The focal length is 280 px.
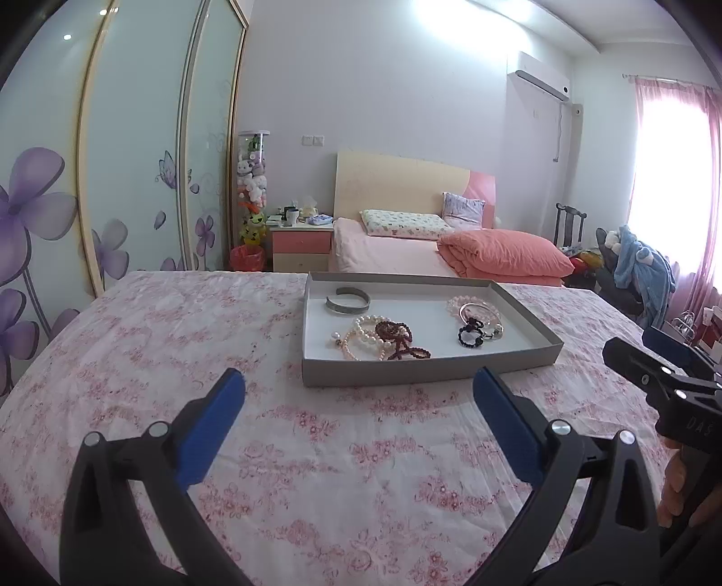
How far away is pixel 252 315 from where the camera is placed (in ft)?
1.174

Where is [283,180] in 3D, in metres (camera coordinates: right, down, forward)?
(-0.628, -0.938, 2.086)

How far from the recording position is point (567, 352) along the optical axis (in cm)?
32.8

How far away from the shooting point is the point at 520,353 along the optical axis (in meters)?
0.273

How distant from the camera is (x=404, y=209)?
2.258 metres

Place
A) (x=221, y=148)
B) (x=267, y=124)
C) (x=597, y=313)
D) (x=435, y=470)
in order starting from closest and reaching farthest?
(x=435, y=470)
(x=597, y=313)
(x=221, y=148)
(x=267, y=124)

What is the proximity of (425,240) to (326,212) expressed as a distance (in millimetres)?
880

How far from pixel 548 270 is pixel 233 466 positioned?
5.170 feet

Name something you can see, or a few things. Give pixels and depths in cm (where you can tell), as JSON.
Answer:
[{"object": "silver cuff", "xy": [348, 300], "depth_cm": 41.5}, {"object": "pink bead bracelet", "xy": [474, 306]}, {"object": "dark red bead string", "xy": [399, 338]}, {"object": "black bead bracelet", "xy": [469, 336]}, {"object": "shallow grey tray", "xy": [428, 367], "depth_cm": 25.9}]

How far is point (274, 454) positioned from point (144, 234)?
4.030 feet

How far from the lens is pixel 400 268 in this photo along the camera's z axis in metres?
1.403

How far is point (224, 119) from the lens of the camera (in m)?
1.616

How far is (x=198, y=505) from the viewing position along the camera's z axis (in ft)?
0.409

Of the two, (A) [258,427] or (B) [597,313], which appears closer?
(A) [258,427]

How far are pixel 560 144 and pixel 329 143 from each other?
102.07 inches

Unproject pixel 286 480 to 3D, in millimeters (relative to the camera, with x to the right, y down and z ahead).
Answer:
(-53, 135, 162)

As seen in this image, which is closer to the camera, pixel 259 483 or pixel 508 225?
pixel 259 483

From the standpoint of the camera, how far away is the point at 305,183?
2129mm
